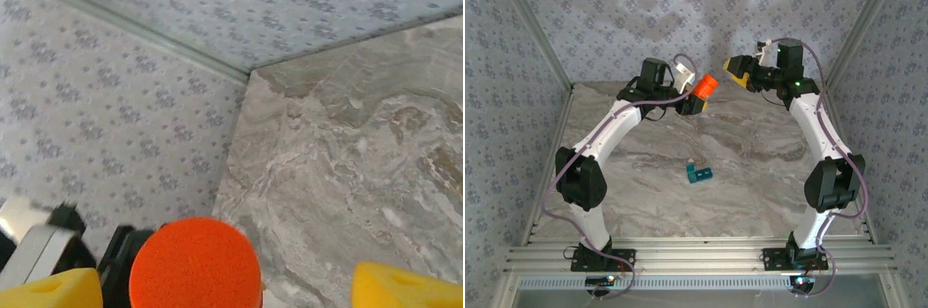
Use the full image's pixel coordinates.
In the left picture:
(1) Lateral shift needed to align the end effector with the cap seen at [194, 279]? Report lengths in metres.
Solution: 0.011 m to the left
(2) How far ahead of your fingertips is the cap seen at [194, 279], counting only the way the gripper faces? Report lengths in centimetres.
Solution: 3.6 cm
